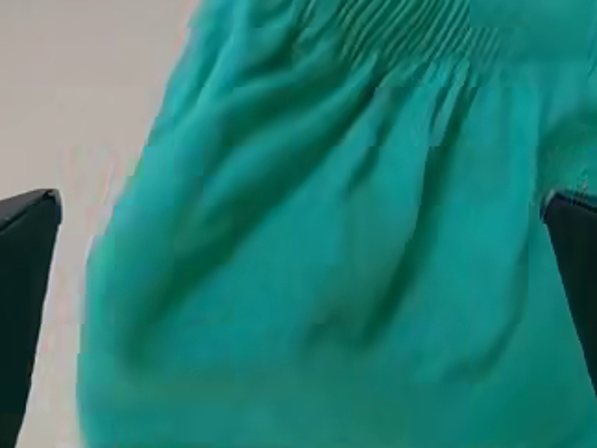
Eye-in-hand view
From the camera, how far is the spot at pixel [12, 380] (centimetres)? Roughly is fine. Approximately 8 cm.
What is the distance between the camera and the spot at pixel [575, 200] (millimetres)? Approximately 106 mm.
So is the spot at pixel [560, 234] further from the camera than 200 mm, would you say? No.
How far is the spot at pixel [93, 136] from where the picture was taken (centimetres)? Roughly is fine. Approximately 48 cm.
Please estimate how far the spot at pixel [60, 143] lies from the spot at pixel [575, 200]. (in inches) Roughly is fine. Approximately 18 in.
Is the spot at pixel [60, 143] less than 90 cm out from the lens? Yes.
